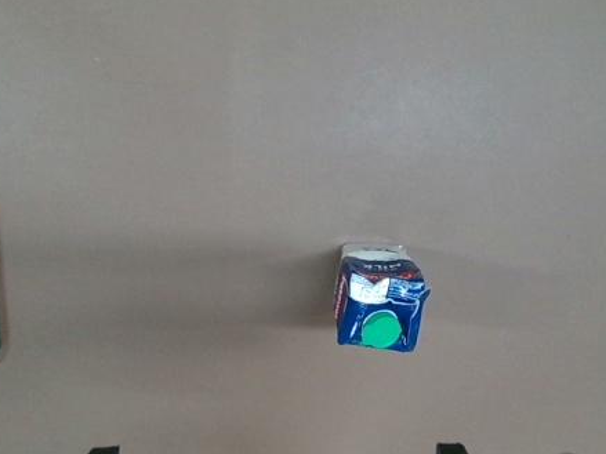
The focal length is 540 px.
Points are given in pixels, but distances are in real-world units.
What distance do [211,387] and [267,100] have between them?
356 millimetres

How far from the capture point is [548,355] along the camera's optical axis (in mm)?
644

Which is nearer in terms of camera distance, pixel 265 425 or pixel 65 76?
pixel 65 76

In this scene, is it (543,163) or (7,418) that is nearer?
(543,163)

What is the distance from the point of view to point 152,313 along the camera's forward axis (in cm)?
65.4

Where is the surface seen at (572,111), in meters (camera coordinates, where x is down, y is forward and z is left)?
(-0.132, 0.609, -0.307)

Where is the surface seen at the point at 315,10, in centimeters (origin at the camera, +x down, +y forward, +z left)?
(-24.0, 60.6, -1.4)

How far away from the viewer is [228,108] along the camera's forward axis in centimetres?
62.2

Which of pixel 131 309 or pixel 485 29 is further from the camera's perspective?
pixel 131 309

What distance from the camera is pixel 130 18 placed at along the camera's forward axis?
24.17 inches

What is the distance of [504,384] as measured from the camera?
25.60 inches

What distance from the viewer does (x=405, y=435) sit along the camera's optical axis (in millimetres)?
663

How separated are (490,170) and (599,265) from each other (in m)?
0.178

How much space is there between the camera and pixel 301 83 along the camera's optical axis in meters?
0.616

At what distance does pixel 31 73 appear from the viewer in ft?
2.049

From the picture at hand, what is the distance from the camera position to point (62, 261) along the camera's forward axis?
650 mm

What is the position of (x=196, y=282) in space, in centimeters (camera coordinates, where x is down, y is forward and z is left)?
(6.7, 64.8, 12.8)

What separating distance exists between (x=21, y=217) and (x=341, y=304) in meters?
0.414

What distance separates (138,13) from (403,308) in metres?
0.441

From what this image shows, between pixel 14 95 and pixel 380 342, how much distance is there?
504mm

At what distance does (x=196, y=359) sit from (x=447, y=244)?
1.109 ft
